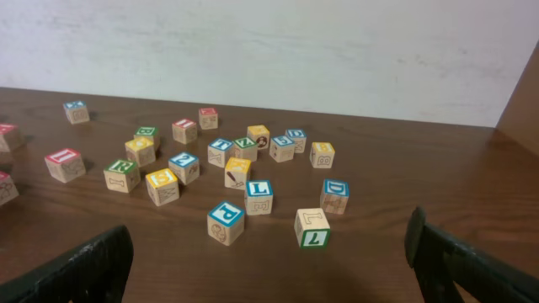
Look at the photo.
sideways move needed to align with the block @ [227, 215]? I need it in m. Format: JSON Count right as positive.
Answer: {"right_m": -0.042}
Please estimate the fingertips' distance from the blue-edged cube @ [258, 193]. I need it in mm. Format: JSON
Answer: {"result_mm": 227}
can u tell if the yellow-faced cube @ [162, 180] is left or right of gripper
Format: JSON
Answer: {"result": "left"}
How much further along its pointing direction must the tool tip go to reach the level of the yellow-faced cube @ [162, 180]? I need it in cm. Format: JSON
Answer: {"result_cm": 21.2}
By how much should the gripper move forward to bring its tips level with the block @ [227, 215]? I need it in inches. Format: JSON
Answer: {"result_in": 6.3}
